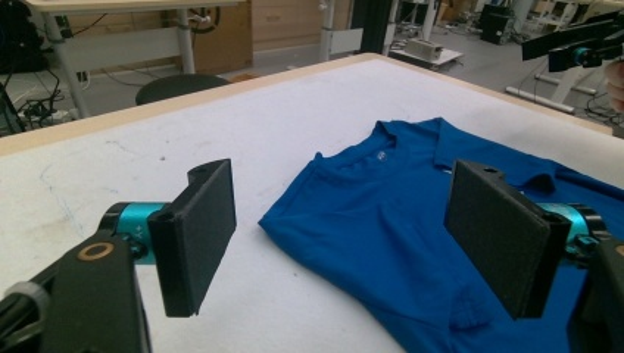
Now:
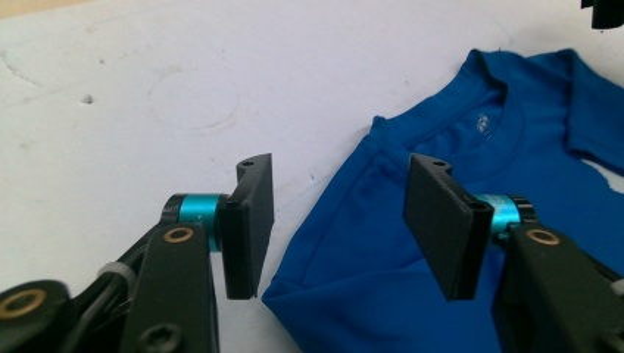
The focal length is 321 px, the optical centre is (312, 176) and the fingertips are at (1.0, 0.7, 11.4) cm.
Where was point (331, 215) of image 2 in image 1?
[292, 196]
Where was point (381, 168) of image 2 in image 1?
[319, 175]
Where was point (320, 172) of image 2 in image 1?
[287, 181]
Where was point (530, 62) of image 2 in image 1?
[414, 125]
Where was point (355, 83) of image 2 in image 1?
[308, 142]
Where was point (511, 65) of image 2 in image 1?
[401, 127]
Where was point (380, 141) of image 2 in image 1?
[317, 162]
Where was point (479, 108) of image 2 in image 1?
[381, 149]
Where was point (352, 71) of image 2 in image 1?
[306, 137]
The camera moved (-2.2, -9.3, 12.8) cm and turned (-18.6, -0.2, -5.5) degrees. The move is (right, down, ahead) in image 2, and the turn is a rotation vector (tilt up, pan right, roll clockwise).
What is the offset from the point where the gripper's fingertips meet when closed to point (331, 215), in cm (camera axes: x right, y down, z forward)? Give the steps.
In image 1: (292, 196)
Lens distortion: small
Corrected for the turn = (292, 196) rotated by (18.6, 0.2, 5.5) degrees = (296, 88)
Parallax in y = 88 - 215 = -127 px
Pixels from centre = 88 - 176 = -88 px
Depth = (focal length * move down - pixels from centre * move ahead) / parallax = (321 * (-9.3) - (-88) * 12.8) / (-127) = (-2985.3 - (-1126.4)) / (-127) = -1858.9 / (-127) = 14.6 cm
Right of the camera = (x - centre x) * depth / focal length = (331 - 312) * 14.6 / 321 = 0.9 cm
Down from the camera = (y - centre y) * depth / focal length = (215 - 176) * 14.6 / 321 = 1.8 cm
Offset = (right, down, depth) - fingertips = (0.9, 1.8, 14.6) - (1.0, 0.7, 11.4) = (-0.1, 1.1, 3.2) cm
Between the fingers? no
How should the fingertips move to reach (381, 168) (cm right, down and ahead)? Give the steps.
In image 1: (319, 175)
Lens distortion: small
Corrected for the turn = (319, 175) rotated by (18.6, 0.2, 5.5) degrees = (326, 68)
Parallax in y = 68 - 168 = -100 px
Pixels from centre = 68 - 176 = -108 px
Depth = (focal length * move down - pixels from centre * move ahead) / parallax = (321 * (-9.3) - (-108) * 12.8) / (-100) = (-2985.3 - (-1382.4)) / (-100) = -1602.9 / (-100) = 16.0 cm
Right of the camera = (x - centre x) * depth / focal length = (381 - 312) * 16.0 / 321 = 3.4 cm
Down from the camera = (y - centre y) * depth / focal length = (168 - 176) * 16.0 / 321 = -0.4 cm
Offset = (right, down, depth) - fingertips = (3.4, -0.4, 16.0) - (1.0, 0.7, 11.4) = (2.4, -1.1, 4.6) cm
Between the fingers? no
